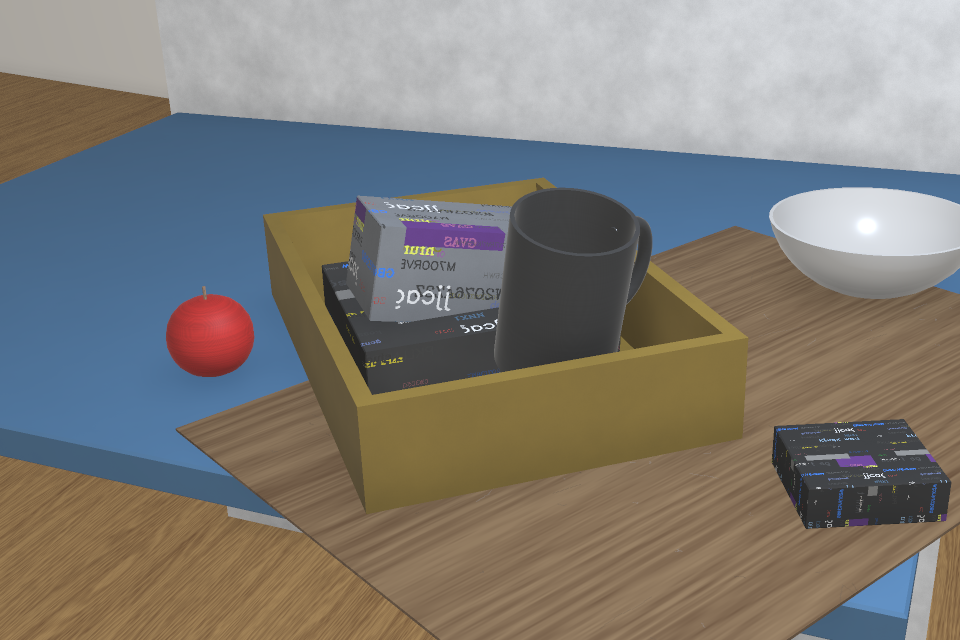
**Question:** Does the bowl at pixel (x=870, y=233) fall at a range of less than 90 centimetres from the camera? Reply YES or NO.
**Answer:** NO.

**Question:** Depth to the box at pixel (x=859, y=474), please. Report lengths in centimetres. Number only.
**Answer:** 71.8

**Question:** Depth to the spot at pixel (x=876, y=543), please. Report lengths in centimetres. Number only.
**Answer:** 70.2

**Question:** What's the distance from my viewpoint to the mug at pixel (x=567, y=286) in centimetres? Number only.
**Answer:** 74.7

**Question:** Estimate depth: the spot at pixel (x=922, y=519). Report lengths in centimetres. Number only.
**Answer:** 71.8

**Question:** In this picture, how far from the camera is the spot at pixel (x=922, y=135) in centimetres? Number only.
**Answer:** 133.2

